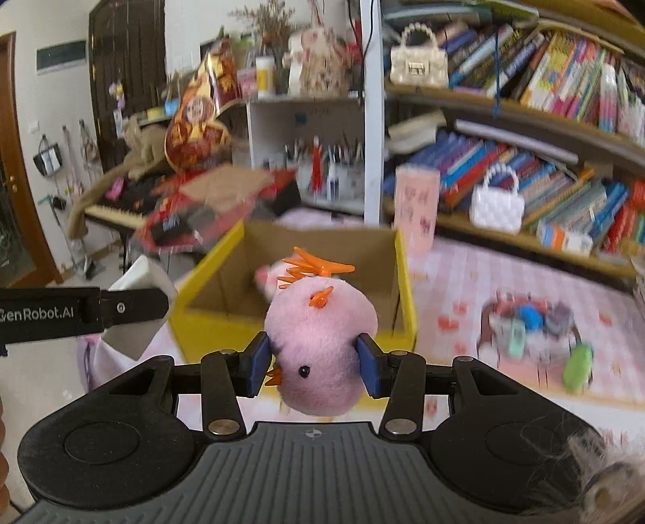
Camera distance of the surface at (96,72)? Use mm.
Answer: 1515 millimetres
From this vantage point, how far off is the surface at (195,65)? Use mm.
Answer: 1088 millimetres
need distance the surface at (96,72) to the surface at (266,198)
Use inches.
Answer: 87.1 inches
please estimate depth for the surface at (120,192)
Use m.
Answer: 0.996 metres
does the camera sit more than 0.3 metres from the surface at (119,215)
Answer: yes
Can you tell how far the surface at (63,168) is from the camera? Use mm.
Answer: 1671 millimetres
